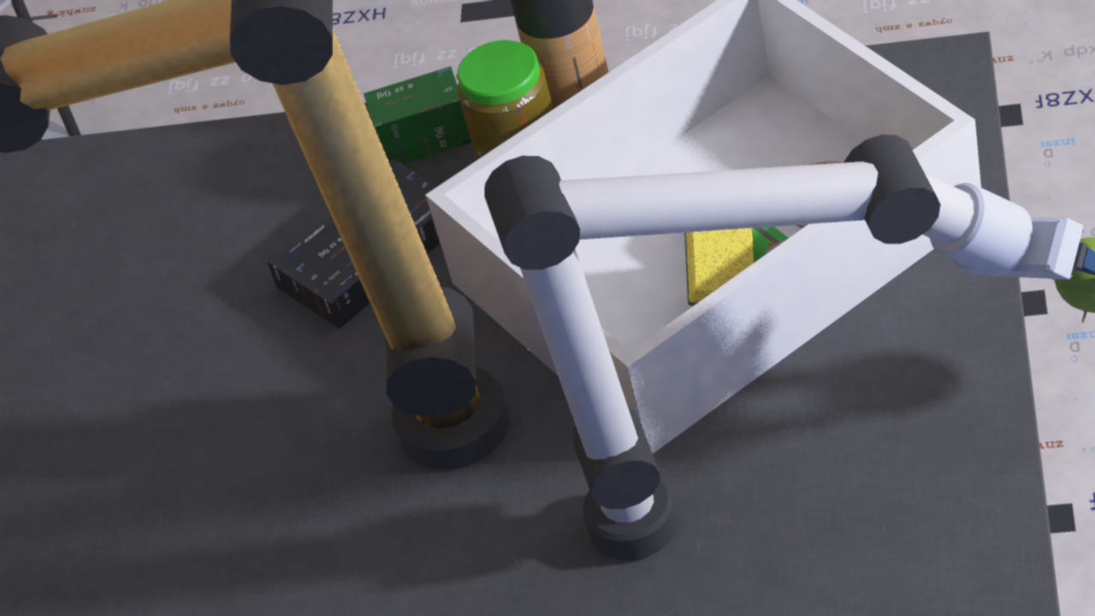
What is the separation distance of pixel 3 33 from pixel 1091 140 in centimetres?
186.9

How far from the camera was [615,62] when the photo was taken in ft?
12.90

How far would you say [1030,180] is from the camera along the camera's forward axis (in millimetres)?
3620

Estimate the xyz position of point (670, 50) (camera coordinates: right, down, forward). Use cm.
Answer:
(11.6, -24.4, 251.9)

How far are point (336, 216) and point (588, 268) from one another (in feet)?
1.29

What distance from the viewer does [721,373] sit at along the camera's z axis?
2.34 m

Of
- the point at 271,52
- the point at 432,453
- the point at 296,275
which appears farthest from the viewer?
the point at 296,275

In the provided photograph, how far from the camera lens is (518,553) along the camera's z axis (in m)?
2.29

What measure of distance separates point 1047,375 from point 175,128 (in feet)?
4.05

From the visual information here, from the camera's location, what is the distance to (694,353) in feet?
7.54

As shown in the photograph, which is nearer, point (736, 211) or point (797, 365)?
point (736, 211)

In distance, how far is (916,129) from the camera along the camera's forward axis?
2.44 m

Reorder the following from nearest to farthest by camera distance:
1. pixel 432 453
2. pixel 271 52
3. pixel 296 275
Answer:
pixel 271 52 < pixel 432 453 < pixel 296 275

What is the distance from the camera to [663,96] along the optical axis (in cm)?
254.8

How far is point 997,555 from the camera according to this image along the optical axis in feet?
7.21

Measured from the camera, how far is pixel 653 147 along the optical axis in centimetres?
257.9

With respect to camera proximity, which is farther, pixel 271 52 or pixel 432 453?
pixel 432 453

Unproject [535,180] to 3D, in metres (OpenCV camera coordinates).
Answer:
(-0.009, -0.095, 1.983)

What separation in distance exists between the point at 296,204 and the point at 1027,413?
2.523ft

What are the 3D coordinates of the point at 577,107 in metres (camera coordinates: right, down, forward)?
(0.028, -0.187, 2.481)

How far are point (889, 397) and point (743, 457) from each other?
13.9cm

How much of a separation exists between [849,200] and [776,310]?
0.30 metres

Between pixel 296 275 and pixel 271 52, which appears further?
pixel 296 275
